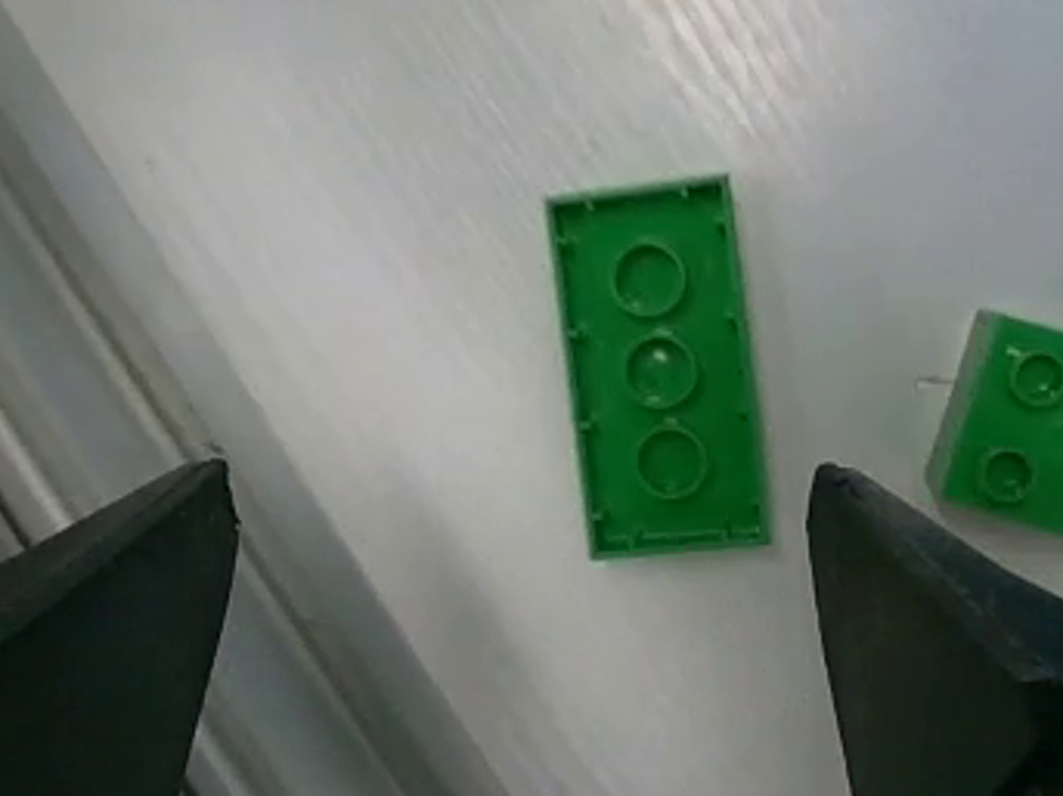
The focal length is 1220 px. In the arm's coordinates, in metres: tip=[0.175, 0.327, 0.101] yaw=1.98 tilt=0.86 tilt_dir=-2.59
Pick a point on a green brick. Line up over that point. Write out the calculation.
Green brick: pixel (649, 277)
Spot straight below the gripper: (595, 437)
Error right in the picture ≈ 0.009 m
Error up in the picture ≈ 0.028 m
Picture right, in the arm's axes = (cos(yaw), sin(yaw)) = (cos(1.98), sin(1.98)) = (-0.398, 0.917)
Picture up, in the arm's axes = (-sin(yaw), cos(yaw)) = (-0.917, -0.398)
Move = error right * picture right + error up * picture up = 0.009 * (-0.398, 0.917) + 0.028 * (-0.917, -0.398) = (-0.029, -0.003) m
New position = tip + move = (0.175, 0.327) + (-0.029, -0.003) = (0.146, 0.324) m
Length of the move = sqrt((-0.029)^2 + (-0.003)^2) = 0.029 m
Lined up before the move (within 0.02 m)? 0.029 >= 0.02, so no
